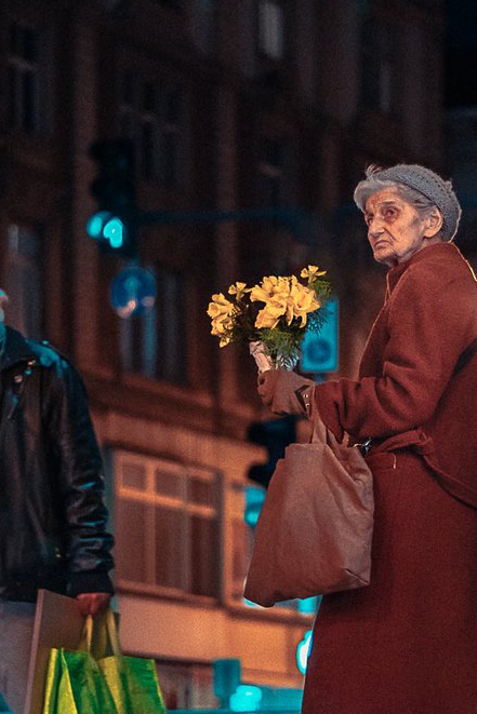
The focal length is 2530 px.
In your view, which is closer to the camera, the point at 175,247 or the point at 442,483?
the point at 442,483

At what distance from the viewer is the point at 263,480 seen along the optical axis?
21.2 metres

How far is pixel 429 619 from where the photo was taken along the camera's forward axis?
7.21 m

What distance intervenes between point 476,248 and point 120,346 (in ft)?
58.8

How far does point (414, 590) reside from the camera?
23.7ft

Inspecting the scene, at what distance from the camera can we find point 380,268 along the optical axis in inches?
1929

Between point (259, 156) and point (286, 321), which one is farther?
point (259, 156)

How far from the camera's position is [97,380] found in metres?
39.2

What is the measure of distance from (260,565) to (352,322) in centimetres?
4023

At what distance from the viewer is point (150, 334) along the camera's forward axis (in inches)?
1634

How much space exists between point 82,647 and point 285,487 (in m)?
1.67

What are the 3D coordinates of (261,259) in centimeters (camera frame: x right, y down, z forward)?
(40, -171, 4458)

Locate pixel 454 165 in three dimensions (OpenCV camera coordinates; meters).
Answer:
(4.68, -4.14, 54.84)

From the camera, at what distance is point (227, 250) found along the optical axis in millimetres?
43559

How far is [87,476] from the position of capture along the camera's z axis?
8672 mm

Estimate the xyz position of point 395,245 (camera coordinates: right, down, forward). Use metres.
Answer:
(0.47, -0.33, 7.55)

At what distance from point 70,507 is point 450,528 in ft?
5.90

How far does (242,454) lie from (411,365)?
36.2 meters

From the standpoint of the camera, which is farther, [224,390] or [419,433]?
[224,390]

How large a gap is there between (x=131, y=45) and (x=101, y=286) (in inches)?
177

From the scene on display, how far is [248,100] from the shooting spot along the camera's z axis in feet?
147
